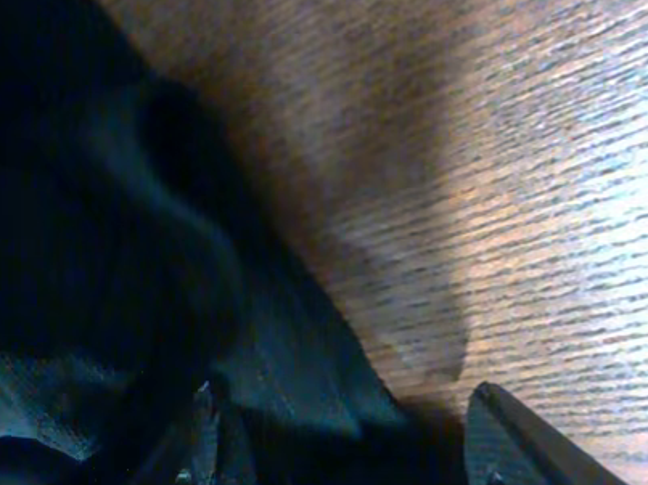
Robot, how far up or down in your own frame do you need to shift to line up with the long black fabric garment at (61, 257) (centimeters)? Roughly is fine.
up 2 centimetres
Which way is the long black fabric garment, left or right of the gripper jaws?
left
